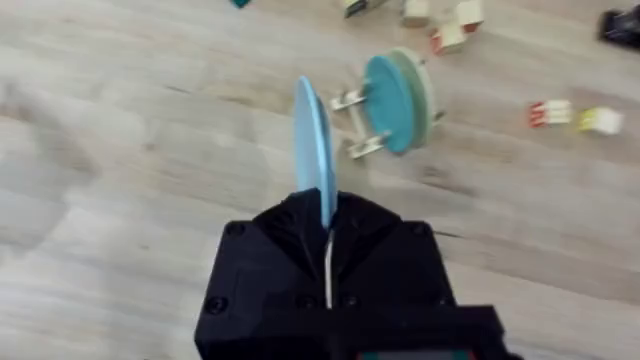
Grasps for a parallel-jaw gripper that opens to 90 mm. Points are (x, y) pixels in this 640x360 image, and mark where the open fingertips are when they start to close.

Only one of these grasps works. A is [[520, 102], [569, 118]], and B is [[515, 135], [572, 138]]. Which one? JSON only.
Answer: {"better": "A", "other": "slips"}

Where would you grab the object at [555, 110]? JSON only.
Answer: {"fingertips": [[542, 93], [545, 141]]}

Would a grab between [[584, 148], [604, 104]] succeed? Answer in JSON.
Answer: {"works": true}

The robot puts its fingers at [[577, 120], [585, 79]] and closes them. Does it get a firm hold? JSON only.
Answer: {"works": false, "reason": "finger_hits_object"}

